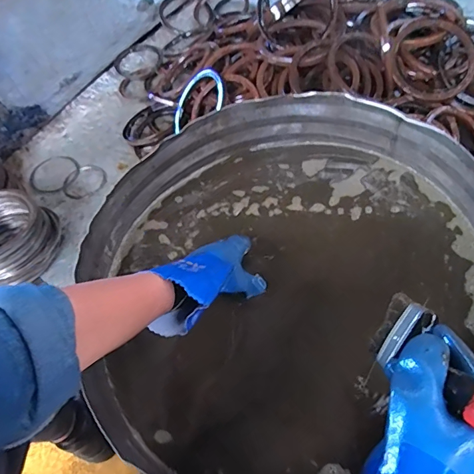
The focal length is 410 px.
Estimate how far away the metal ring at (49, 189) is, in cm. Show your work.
Opposite edges: (30, 174), (79, 174)
Actual size ≈ 13.8 cm
Apparent size = 79 − 30 = 49 px
Distance = focal length × actual size ÷ apparent size = 410 × 13.8 ÷ 49 = 115.5 cm
